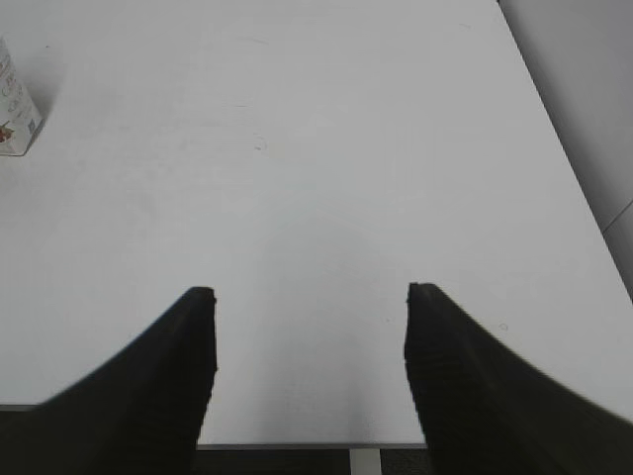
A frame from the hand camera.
The lateral shift required before the jaws line up with the bottle is 24.6 centimeters left.
The approach-axis offset between the TCP and the bottle is 31.7 centimeters.
